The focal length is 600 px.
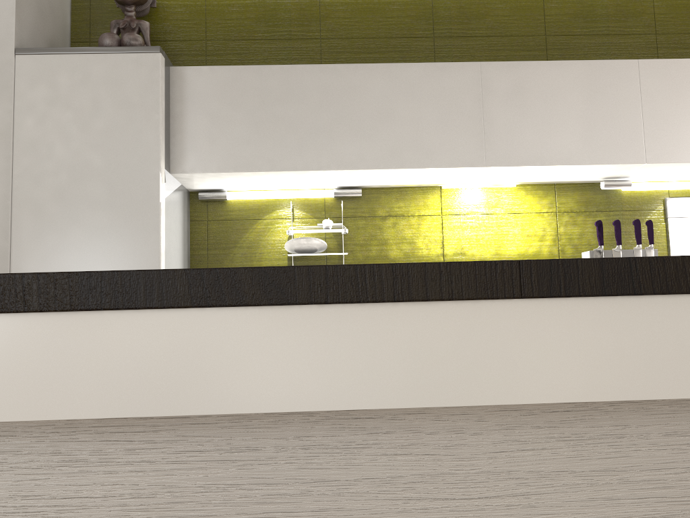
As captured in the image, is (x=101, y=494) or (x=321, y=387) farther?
(x=101, y=494)

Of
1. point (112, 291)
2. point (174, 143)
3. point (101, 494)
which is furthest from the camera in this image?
point (174, 143)

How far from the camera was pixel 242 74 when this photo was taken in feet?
7.76

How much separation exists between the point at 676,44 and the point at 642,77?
571mm

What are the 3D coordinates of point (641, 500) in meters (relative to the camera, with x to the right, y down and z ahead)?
(0.50, 0.40, 1.00)

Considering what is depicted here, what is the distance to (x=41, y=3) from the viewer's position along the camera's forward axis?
2435 millimetres

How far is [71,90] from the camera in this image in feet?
7.23

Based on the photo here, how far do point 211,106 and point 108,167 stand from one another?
463mm

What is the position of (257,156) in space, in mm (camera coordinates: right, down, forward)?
(-341, -402, 2336)

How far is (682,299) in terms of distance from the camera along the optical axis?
83 centimetres

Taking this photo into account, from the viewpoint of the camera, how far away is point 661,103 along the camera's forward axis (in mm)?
2406

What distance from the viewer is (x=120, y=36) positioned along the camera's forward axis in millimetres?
2710

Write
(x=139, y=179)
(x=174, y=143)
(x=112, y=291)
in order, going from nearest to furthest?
(x=112, y=291)
(x=139, y=179)
(x=174, y=143)

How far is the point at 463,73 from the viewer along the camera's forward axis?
2.39 m

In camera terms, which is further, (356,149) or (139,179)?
(356,149)

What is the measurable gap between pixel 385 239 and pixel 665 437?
1.73 metres

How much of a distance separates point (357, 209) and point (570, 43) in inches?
49.7

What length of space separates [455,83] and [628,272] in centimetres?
172

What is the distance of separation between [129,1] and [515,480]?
2.42 m

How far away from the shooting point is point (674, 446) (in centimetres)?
101

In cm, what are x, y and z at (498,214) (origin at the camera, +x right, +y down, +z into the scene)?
(69, -20, 269)

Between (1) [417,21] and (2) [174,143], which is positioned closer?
(2) [174,143]

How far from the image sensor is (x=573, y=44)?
2.77 meters
